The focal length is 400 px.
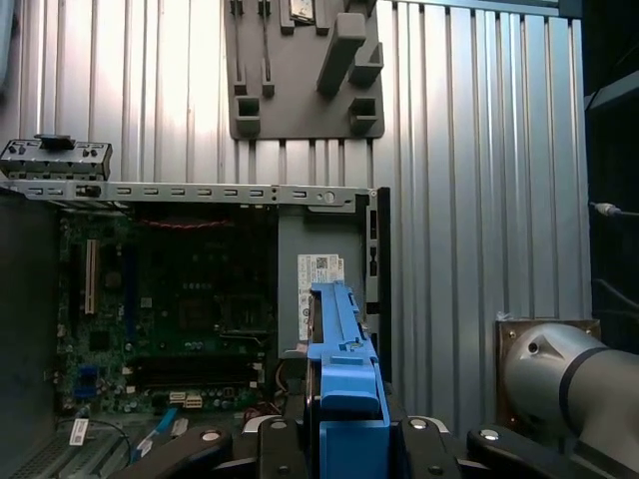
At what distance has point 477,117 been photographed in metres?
0.57

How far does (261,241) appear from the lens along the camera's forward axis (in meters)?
0.49

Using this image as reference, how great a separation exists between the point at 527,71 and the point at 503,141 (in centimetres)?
11.8

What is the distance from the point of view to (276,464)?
90mm

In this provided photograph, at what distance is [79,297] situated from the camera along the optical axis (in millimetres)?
458

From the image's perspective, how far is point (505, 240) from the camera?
1.854 feet

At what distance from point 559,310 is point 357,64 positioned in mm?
449

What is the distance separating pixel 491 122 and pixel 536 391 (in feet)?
1.23

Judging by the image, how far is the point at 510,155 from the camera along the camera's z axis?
573 mm

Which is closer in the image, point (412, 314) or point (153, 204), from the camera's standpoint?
point (153, 204)

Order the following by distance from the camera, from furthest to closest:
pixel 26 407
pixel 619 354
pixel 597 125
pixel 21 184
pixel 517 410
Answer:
1. pixel 597 125
2. pixel 517 410
3. pixel 619 354
4. pixel 26 407
5. pixel 21 184

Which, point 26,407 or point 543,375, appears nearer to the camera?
point 26,407

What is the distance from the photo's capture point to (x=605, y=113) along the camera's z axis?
48.60 inches

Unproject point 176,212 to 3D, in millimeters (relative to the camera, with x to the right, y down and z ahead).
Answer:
(-125, -29, 344)

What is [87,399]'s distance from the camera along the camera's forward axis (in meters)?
0.46

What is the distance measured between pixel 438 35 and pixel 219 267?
1.489ft

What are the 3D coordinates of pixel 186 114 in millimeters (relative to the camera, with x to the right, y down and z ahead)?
(-174, -171, 512)

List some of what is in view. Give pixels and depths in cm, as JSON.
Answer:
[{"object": "grey fixture", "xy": [301, 70], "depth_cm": 52.6}]
